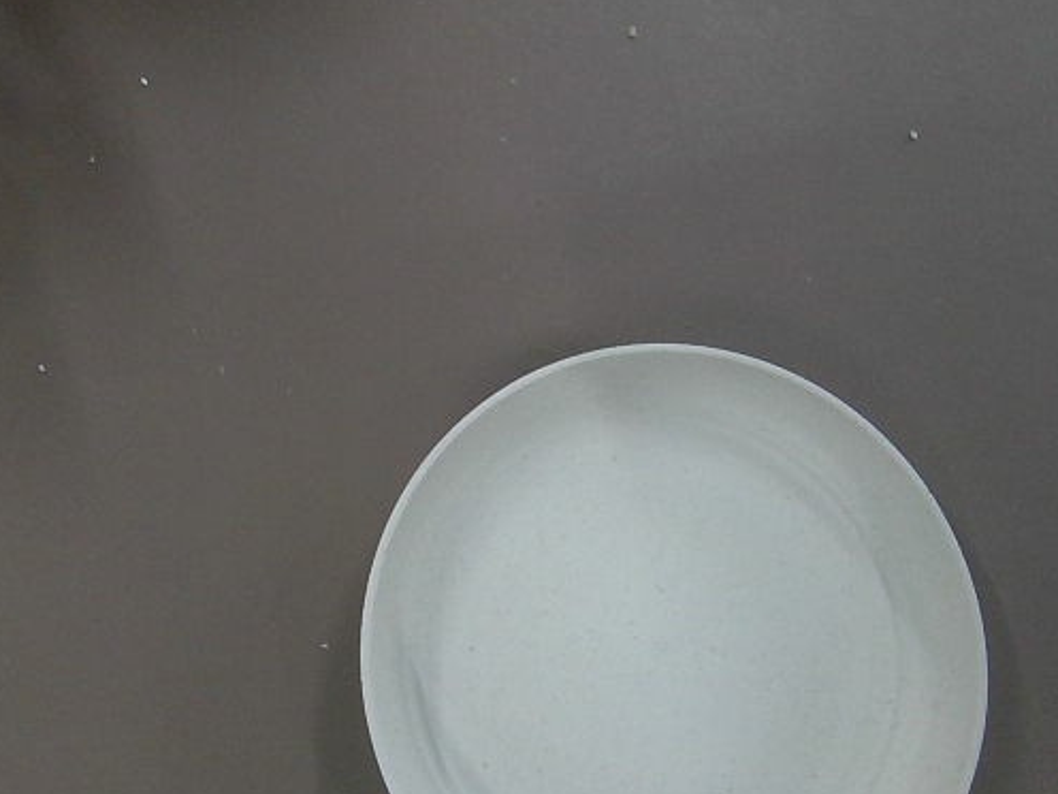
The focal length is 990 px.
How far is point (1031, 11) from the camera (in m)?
0.39
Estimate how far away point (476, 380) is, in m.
0.34
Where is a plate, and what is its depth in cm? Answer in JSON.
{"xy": [672, 634], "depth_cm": 33.1}
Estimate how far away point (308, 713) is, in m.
0.32
